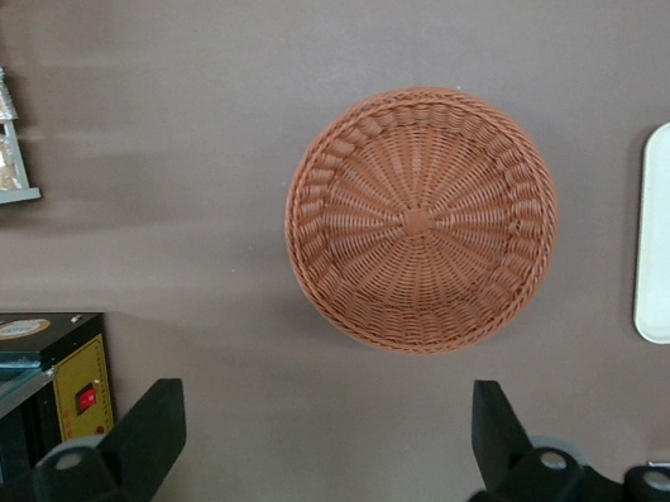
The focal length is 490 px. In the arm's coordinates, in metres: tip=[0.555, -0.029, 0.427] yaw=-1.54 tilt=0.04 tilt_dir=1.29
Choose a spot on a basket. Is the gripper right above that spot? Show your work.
Basket: pixel (422, 199)
Going straight down, the gripper lands at: (368, 220)
Error right in the picture ≈ 0.062 m
Error up in the picture ≈ 0.024 m
Picture right, in the arm's axes = (cos(yaw), sin(yaw)) = (cos(-1.54), sin(-1.54)) = (0.031, -1.000)
Picture up, in the arm's axes = (-sin(yaw), cos(yaw)) = (1.000, 0.031)
Move = error right * picture right + error up * picture up = 0.062 * (0.031, -1.000) + 0.024 * (1.000, 0.031) = (0.026, -0.061) m
Goal = tip + move = (0.555, -0.029) + (0.026, -0.061) = (0.581, -0.090) m
Length of the move = sqrt(0.026^2 + (-0.061)^2) = 0.066 m
Lined up (within 0.02 m)? 0.066 >= 0.02, so no
